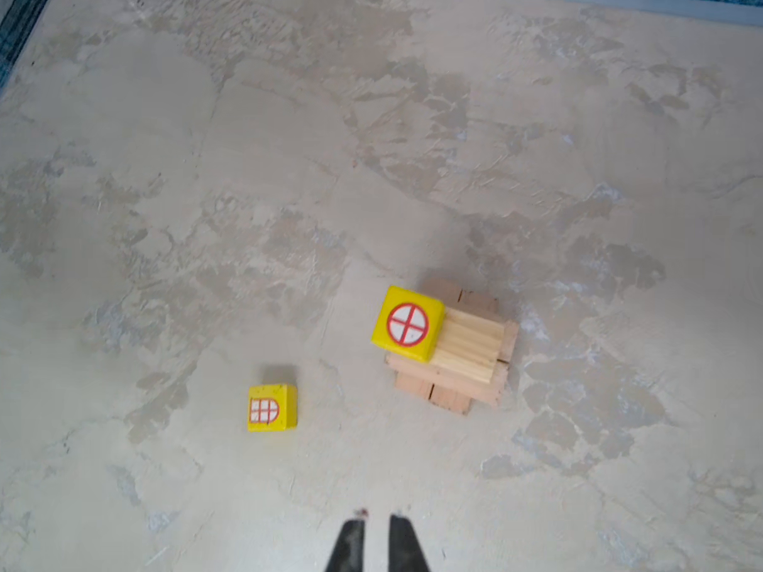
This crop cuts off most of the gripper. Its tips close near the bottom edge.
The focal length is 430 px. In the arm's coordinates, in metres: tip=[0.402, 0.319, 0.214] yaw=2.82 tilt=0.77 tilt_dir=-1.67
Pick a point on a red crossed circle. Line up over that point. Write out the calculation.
Red crossed circle: at (406, 320)
Going straight down, the gripper lands at: (434, 476)
Offset right in the image ≈ -0.005 m
Offset up in the image ≈ 0.074 m
Image right, in the arm's axes = (cos(yaw), sin(yaw)) = (cos(2.82), sin(2.82)) = (-0.949, 0.316)
Image up, in the arm's axes = (-sin(yaw), cos(yaw)) = (-0.316, -0.949)
Move = offset right × image right + offset up × image up = -0.005 × (-0.949, 0.316) + 0.074 × (-0.316, -0.949) = (-0.019, -0.072) m
Goal = tip + move = (0.402, 0.319) + (-0.019, -0.072) = (0.383, 0.247) m
Length of the move = √((-0.019)² + (-0.072)²) = 0.074 m
Lined up already (within 0.02 m)? 0.074 ≥ 0.02, so no
